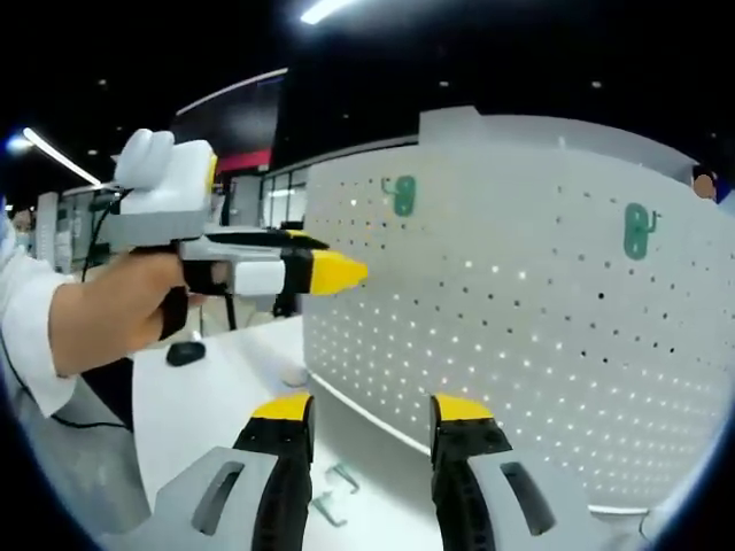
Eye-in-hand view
what is distance of the point at 480,181 to the camera
Tell me briefly. -> 0.19 m, roughly.
Give me the depth of the point at 288,204. Tell me briefly. -> Looks like 5.09 m.
Which one is more in the foreground, the point at 270,195 or the point at 345,109? Tell me briefly. -> The point at 345,109 is closer to the camera.
Can you tell how much farther the camera is from the point at 473,220 than from the point at 179,212? Tell me briefly. -> The gap is 0.10 m.
Depth of the point at 450,140 from the viewer? Tell me briefly. -> Around 2.41 m.
Report the point-to-point distance between the point at 179,212 and the point at 480,181. Tell me briefly. -> 0.23 m
How far is it from the point at 473,220 over to the point at 270,195? Tell me briefly. -> Looks like 6.06 m.
